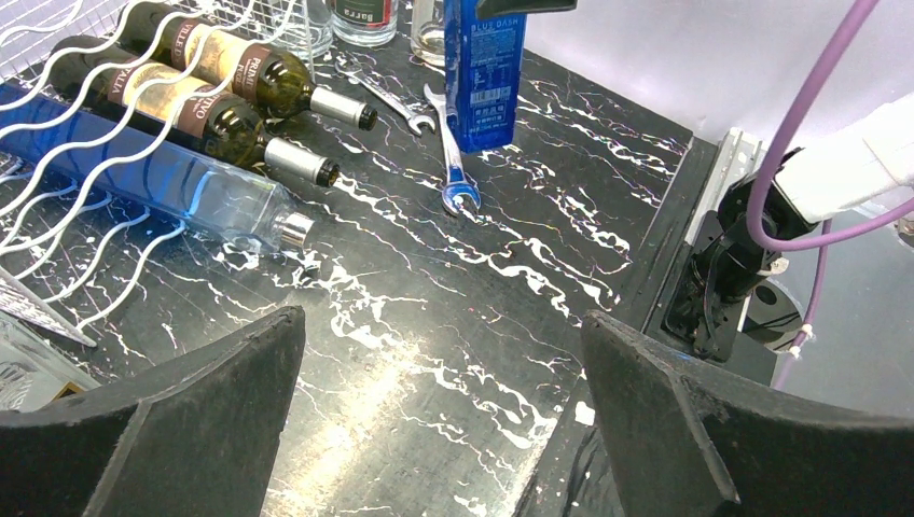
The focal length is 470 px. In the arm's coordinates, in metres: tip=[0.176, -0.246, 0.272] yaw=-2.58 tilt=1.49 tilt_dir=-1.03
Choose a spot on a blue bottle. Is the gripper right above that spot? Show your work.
Blue bottle: pixel (484, 42)
Going straight down, the gripper lands at: (391, 475)
Gap right in the picture ~ 0.049 m
Gap up in the picture ~ 0.321 m
Picture right, in the arm's axes = (cos(yaw), sin(yaw)) = (cos(-2.58), sin(-2.58)) = (-0.846, -0.533)
Picture up, in the arm's axes = (-sin(yaw), cos(yaw)) = (0.533, -0.846)
Move = gap right * picture right + gap up * picture up = 0.049 * (-0.846, -0.533) + 0.321 * (0.533, -0.846) = (0.130, -0.298) m
Goal = tip + move = (0.176, -0.246) + (0.130, -0.298) = (0.306, -0.544) m
Length of the move = sqrt(0.130**2 + (-0.298)**2) = 0.325 m
Lined up (within 0.02 m)? 0.325 >= 0.02, so no
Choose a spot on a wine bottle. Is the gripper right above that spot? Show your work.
Wine bottle: pixel (271, 78)
Going straight down, the gripper lands at: (391, 475)
Gap right in the picture ~ -0.158 m
Gap up in the picture ~ 0.375 m
Picture right, in the arm's axes = (cos(yaw), sin(yaw)) = (cos(-2.58), sin(-2.58)) = (-0.846, -0.533)
Picture up, in the arm's axes = (-sin(yaw), cos(yaw)) = (0.533, -0.846)
Move = gap right * picture right + gap up * picture up = -0.158 * (-0.846, -0.533) + 0.375 * (0.533, -0.846) = (0.334, -0.233) m
Goal = tip + move = (0.176, -0.246) + (0.334, -0.233) = (0.510, -0.479) m
Length of the move = sqrt(0.334**2 + (-0.233)**2) = 0.407 m
Lined up (within 0.02 m)? 0.407 >= 0.02, so no
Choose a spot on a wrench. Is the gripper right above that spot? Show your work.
Wrench: pixel (458, 189)
Going straight down, the gripper lands at: (391, 475)
Gap right in the picture ~ 0.054 m
Gap up in the picture ~ 0.297 m
Picture right, in the arm's axes = (cos(yaw), sin(yaw)) = (cos(-2.58), sin(-2.58)) = (-0.846, -0.533)
Picture up, in the arm's axes = (-sin(yaw), cos(yaw)) = (0.533, -0.846)
Move = gap right * picture right + gap up * picture up = 0.054 * (-0.846, -0.533) + 0.297 * (0.533, -0.846) = (0.113, -0.280) m
Goal = tip + move = (0.176, -0.246) + (0.113, -0.280) = (0.289, -0.526) m
Length of the move = sqrt(0.113**2 + (-0.280)**2) = 0.302 m
Lined up (within 0.02 m)? 0.302 >= 0.02, so no
